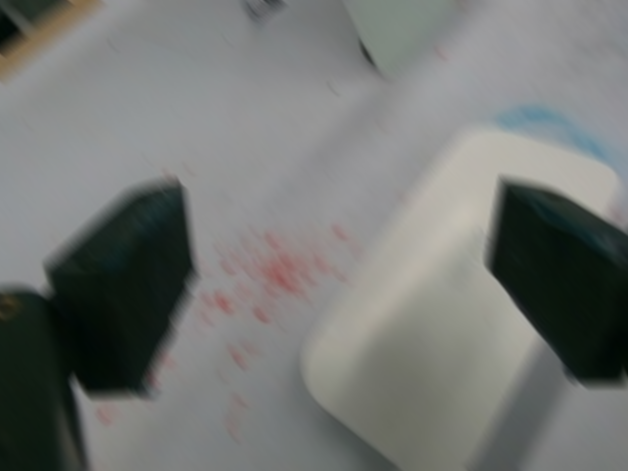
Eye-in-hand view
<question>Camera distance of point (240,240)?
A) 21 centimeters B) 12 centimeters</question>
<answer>A</answer>
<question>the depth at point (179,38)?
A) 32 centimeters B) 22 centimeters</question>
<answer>A</answer>
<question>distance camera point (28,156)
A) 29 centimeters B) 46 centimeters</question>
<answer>A</answer>
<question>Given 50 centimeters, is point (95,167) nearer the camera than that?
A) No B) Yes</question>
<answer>B</answer>
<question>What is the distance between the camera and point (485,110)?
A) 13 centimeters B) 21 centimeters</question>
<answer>B</answer>
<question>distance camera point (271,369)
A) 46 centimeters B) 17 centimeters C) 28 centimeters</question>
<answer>B</answer>
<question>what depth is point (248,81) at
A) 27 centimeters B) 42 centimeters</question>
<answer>A</answer>
